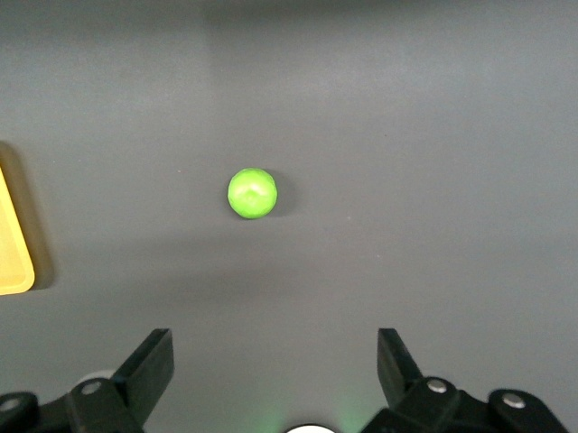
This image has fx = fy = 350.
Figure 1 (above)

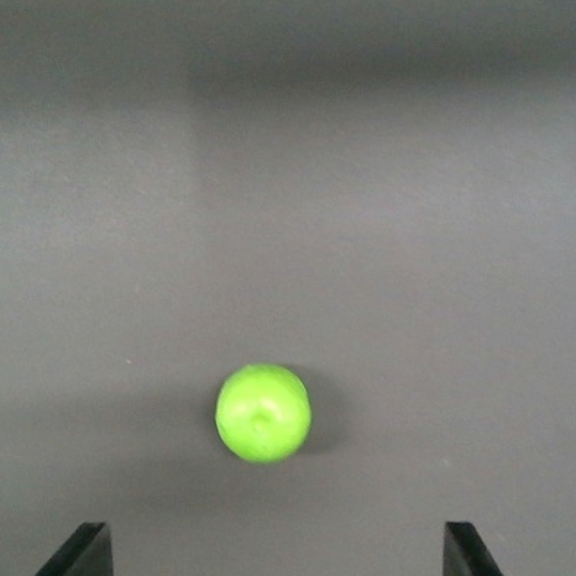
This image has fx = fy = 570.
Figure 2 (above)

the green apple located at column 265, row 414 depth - 42.8 centimeters
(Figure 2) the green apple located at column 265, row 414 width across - 7.5 centimeters
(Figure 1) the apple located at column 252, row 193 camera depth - 51.5 centimeters
